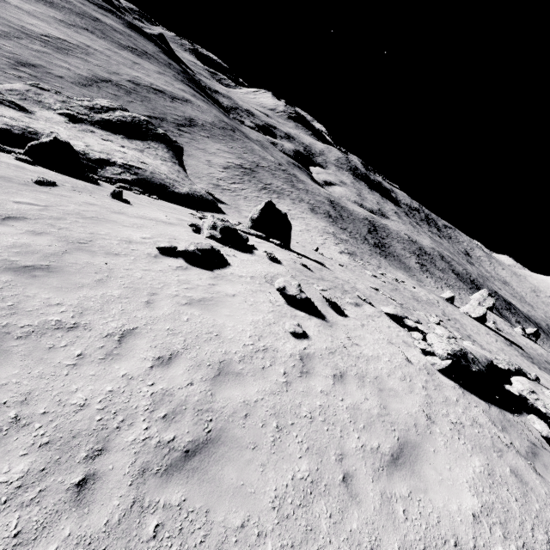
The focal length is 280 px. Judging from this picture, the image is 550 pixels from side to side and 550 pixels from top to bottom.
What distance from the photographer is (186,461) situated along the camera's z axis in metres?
4.32

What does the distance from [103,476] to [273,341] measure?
14.2 ft

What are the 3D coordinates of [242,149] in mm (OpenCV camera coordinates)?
(-8672, -33647, 74000)

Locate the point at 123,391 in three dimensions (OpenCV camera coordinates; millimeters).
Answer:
(-2710, 2081, 4914)

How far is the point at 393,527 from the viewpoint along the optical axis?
4.66 m

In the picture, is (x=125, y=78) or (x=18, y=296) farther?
(x=125, y=78)

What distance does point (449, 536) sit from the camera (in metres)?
4.77

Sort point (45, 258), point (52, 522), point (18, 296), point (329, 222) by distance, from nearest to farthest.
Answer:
1. point (52, 522)
2. point (18, 296)
3. point (45, 258)
4. point (329, 222)

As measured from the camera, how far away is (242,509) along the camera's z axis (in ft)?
13.5

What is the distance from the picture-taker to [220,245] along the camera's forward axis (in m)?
12.0

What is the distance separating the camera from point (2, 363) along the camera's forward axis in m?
4.61

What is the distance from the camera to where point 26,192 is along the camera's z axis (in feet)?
33.0

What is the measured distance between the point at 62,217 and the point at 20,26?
3380 inches

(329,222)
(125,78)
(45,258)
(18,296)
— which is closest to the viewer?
(18,296)

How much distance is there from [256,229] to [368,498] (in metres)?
16.0

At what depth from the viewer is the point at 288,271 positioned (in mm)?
11844

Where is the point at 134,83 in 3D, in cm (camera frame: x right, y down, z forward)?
(-3513, -4780, 6875)

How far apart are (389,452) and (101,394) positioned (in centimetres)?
574

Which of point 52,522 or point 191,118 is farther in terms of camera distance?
point 191,118

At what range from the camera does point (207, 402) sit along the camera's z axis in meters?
5.23

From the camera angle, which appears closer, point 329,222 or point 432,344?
point 432,344

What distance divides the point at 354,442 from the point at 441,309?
99.9 feet

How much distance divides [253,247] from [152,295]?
6753 millimetres
